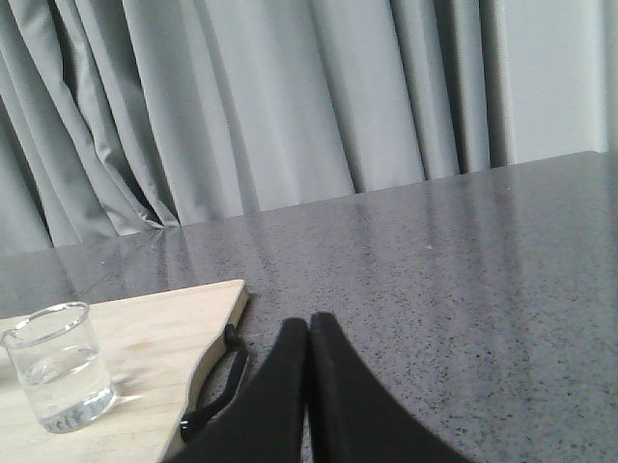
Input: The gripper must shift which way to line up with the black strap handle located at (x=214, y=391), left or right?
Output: left
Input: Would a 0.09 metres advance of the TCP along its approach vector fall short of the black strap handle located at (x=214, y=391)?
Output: yes
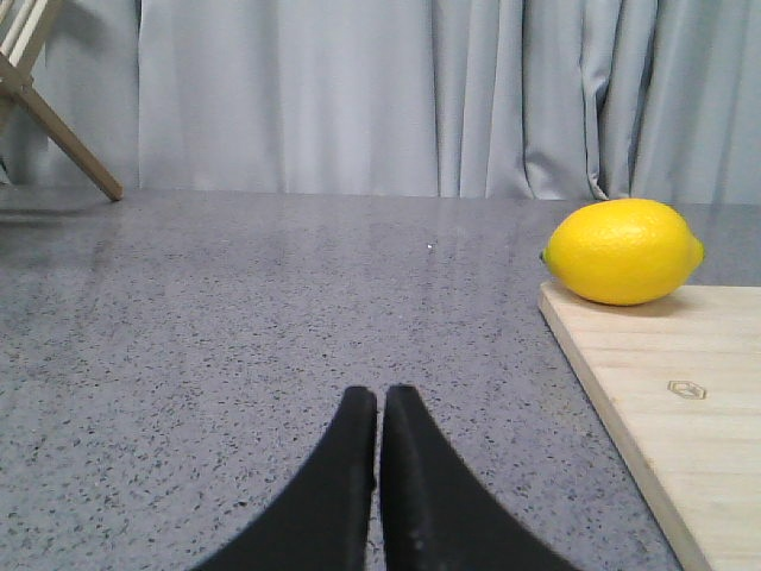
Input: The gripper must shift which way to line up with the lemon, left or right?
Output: right
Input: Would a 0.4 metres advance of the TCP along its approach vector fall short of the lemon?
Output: no
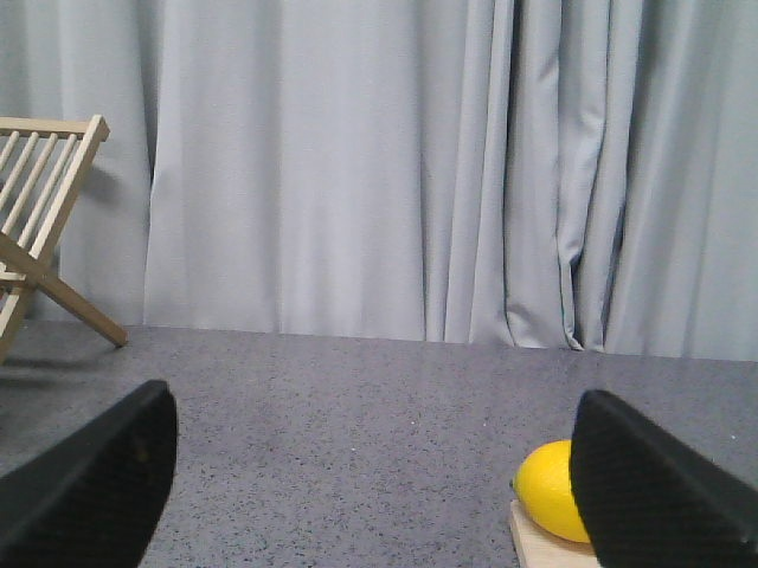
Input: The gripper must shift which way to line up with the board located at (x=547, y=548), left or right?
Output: right
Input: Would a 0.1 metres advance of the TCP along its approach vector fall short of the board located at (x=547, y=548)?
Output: yes
